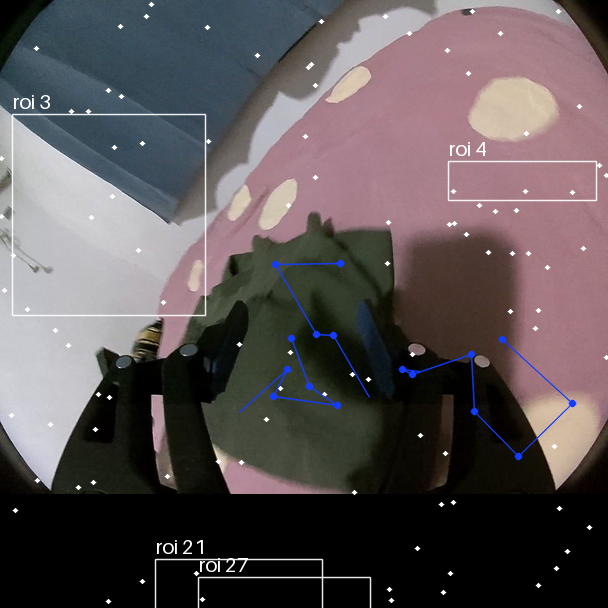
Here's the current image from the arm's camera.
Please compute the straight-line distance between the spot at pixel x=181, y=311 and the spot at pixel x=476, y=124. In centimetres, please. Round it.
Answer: ~78 centimetres
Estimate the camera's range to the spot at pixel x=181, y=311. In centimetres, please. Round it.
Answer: Depth: 63 centimetres.
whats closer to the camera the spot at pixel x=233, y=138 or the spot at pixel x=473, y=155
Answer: Looks like the spot at pixel x=473, y=155.
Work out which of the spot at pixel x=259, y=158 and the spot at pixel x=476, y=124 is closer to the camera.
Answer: The spot at pixel x=476, y=124 is nearer.
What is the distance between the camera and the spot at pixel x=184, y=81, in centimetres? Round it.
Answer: Depth: 48 centimetres.
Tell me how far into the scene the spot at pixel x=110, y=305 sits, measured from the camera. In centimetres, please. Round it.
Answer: Depth: 98 centimetres.
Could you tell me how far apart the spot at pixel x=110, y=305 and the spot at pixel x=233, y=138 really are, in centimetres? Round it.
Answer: 118 centimetres or so.
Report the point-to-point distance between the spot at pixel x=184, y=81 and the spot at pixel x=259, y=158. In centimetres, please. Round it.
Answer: It's about 38 centimetres.
